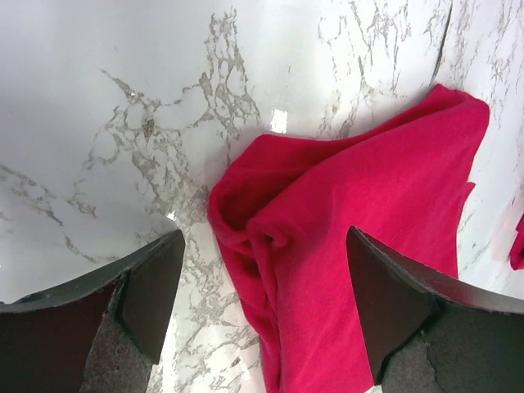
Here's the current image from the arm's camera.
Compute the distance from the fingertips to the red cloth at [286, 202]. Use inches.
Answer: 0.9 in.
